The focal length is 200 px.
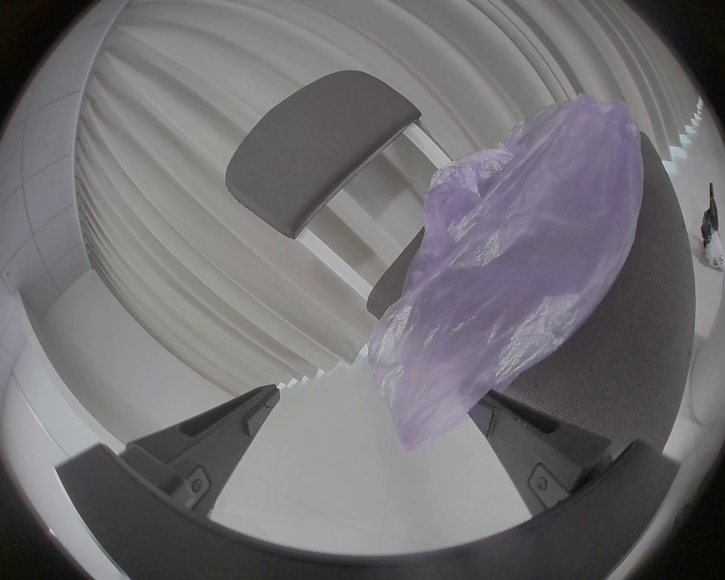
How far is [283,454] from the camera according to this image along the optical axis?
914 millimetres

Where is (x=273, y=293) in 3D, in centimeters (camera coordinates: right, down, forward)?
(-40.2, 1.1, 83.7)

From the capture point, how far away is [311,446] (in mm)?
815

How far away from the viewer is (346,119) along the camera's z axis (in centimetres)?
29.9

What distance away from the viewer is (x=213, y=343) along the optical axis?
49.44 inches

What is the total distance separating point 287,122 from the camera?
0.280 meters

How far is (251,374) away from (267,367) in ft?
1.005

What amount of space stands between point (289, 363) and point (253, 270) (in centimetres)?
70.7

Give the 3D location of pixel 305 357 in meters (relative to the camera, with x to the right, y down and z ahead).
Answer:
(-0.342, 0.402, 1.115)

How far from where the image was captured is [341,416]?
837 millimetres

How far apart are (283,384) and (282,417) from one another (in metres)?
0.289

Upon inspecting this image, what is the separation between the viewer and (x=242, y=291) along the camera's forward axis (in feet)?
2.865

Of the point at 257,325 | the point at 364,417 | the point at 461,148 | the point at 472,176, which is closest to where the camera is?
the point at 472,176

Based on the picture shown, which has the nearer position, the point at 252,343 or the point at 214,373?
the point at 252,343

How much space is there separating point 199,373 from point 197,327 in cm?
112.7

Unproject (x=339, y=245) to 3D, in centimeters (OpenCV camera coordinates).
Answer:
(-7.7, -14.8, 63.0)

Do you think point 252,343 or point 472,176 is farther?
point 252,343

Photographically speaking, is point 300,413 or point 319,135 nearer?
point 319,135

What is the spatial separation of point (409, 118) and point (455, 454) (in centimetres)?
83.1

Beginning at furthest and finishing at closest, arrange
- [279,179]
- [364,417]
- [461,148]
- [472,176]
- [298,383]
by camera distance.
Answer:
[298,383]
[364,417]
[461,148]
[279,179]
[472,176]

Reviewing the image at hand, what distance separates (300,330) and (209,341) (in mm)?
970

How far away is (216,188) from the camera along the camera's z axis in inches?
22.35

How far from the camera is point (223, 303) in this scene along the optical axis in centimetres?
96.0
